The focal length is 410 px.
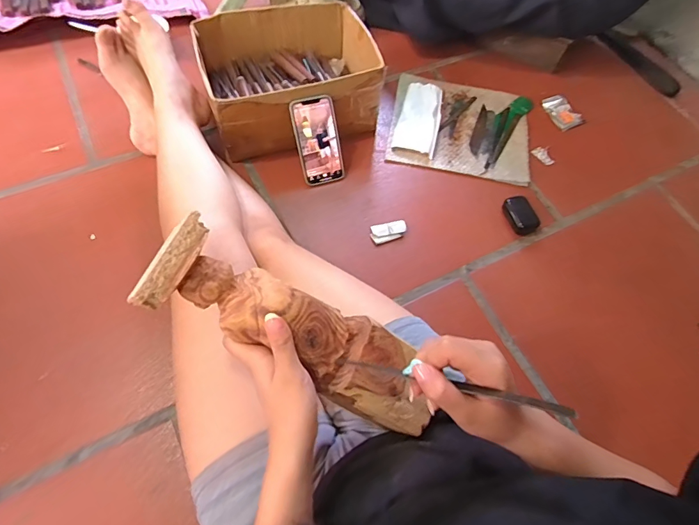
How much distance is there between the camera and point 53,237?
0.731m

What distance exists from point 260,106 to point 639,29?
114.7 centimetres

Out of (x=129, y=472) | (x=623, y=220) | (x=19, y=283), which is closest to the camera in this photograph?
(x=129, y=472)

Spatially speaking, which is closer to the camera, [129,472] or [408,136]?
[129,472]

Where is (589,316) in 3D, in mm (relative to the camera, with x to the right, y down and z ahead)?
(447, 100, 741)

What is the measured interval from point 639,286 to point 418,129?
54.8 centimetres

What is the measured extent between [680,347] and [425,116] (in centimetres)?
67.8

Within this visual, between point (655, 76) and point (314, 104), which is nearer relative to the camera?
point (314, 104)

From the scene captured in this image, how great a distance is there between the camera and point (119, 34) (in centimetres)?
76.3

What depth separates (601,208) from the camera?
2.813 feet

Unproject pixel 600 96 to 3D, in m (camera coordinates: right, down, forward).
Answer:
(0.750, -0.495, 1.183)

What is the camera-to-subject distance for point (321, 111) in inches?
30.16

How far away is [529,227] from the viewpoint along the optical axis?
0.799 meters

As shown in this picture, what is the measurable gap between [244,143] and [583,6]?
790 mm

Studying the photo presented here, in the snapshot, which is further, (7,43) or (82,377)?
(7,43)

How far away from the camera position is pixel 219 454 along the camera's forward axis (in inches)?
17.76

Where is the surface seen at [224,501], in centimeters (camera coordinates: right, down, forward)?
(-12.7, 24.6, 43.1)

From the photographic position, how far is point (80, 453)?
601 millimetres

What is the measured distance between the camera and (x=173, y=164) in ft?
2.139

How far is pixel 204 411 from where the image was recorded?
18.23 inches

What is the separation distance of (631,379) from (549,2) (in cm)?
78.4

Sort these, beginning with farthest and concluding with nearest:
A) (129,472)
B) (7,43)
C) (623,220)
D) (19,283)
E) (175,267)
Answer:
(7,43) → (623,220) → (19,283) → (129,472) → (175,267)

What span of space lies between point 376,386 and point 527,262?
503 millimetres
